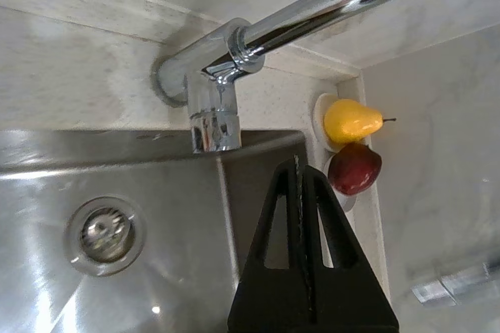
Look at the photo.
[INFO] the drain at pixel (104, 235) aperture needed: 112mm
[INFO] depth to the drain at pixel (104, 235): 497mm
